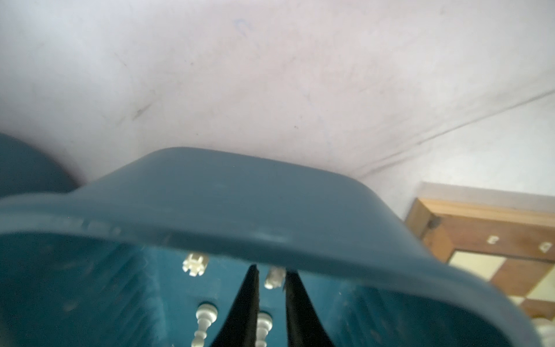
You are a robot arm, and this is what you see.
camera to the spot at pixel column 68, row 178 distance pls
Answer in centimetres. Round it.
10 centimetres
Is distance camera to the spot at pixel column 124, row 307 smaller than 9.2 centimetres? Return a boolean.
false
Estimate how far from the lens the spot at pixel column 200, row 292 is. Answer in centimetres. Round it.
15 centimetres
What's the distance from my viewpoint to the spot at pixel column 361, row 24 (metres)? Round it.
0.07 metres
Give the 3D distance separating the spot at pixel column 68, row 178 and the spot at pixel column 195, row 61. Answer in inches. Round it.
4 inches
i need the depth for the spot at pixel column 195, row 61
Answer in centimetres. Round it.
8 centimetres
